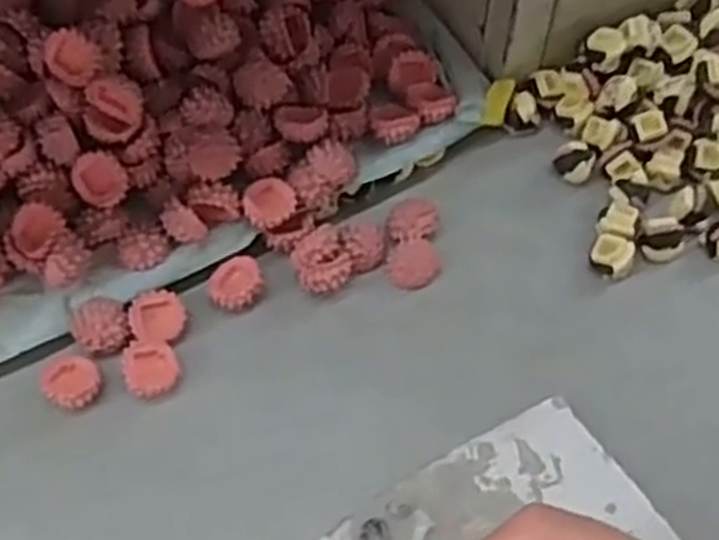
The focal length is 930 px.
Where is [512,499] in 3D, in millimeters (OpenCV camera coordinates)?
(50, 75, 301)

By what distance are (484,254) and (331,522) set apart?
0.116 meters

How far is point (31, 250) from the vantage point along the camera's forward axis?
328mm

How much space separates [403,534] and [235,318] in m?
0.101

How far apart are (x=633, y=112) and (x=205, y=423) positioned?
207 mm

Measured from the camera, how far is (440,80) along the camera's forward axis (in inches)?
14.80

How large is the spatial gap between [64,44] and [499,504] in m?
0.217

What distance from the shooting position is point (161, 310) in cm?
33.6

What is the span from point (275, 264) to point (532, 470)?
123mm

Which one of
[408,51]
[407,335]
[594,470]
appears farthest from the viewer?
[408,51]

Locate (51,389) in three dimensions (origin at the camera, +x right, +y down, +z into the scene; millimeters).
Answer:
(-107, 41, 321)

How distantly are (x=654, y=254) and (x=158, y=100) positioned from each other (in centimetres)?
19.7

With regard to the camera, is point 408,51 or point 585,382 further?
point 408,51

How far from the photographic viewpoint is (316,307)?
1.133 feet

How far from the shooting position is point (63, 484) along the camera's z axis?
0.312 m

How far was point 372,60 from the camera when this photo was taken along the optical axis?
1.237ft

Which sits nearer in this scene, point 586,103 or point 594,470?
point 594,470

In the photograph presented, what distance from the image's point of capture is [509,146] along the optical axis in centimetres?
38.2

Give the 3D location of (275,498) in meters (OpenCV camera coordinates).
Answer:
(-0.028, 0.076, 0.308)

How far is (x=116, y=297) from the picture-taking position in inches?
13.17

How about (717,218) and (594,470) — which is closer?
(594,470)

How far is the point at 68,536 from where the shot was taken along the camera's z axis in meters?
0.303

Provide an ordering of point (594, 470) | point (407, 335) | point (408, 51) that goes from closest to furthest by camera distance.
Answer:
point (594, 470)
point (407, 335)
point (408, 51)
